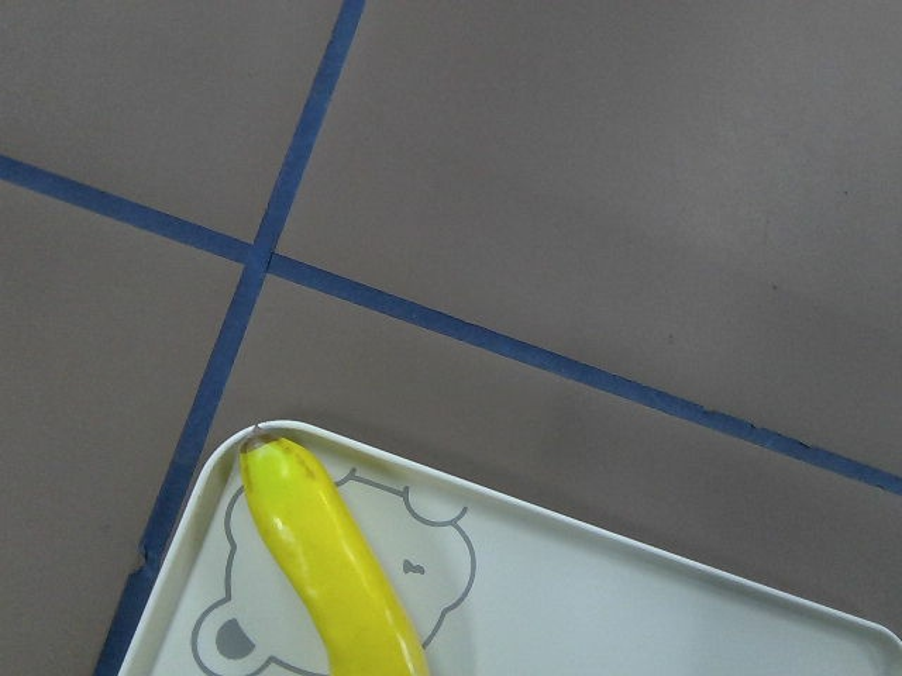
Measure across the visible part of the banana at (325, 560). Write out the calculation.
Actual size: about 3.2 cm
Edge pixels: (290, 578), (365, 540)
Size in pixels = sqrt((365 - 290)^2 + (578 - 540)^2) = 84 px
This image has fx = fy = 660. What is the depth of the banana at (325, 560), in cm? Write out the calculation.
Distance = focal length * actual size / size in pixels = 660 * 3.2 / 84 = 25.1 cm
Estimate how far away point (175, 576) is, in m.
0.268
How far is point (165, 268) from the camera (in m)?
0.283
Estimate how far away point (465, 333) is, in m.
0.314
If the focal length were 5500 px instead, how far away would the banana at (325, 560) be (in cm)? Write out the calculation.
Distance = focal length * actual size / size in pixels = 5500 * 3.2 / 84 = 209.5 cm
